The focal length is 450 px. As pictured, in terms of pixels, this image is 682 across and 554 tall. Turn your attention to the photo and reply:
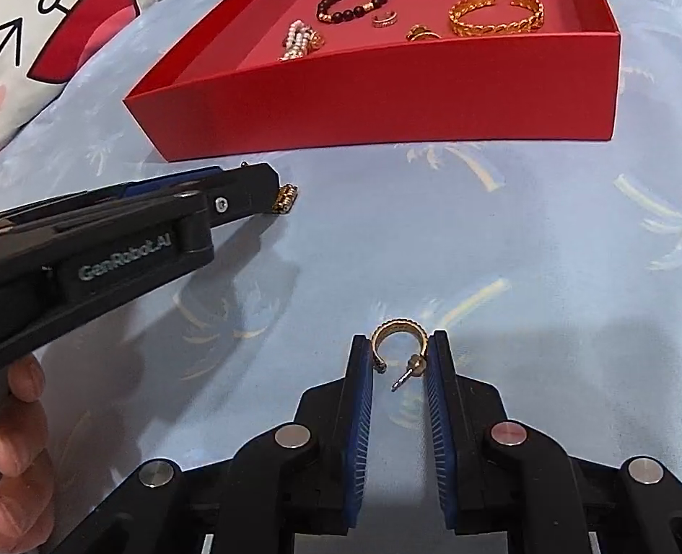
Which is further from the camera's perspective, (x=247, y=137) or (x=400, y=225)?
(x=247, y=137)

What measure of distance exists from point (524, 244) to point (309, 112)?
109 mm

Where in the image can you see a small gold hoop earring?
(398, 338)

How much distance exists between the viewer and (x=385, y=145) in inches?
7.56

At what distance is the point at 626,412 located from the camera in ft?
0.320

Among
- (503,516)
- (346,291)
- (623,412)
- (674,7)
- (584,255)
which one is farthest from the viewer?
(674,7)

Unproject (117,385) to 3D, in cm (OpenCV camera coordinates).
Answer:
(-9.3, 4.5, 16.4)

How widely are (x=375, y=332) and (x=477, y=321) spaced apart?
3.1 cm

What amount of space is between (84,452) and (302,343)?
106 millimetres

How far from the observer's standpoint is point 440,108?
0.166 metres

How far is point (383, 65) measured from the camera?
15.5 centimetres

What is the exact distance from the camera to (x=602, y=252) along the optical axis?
12.6 cm

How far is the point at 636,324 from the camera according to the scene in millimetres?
109

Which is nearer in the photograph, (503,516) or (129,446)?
(503,516)

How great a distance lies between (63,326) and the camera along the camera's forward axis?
0.078m

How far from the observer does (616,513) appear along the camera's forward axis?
0.192 feet

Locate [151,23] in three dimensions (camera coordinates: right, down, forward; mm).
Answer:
(-252, -310, 465)

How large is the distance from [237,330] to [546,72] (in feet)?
0.478
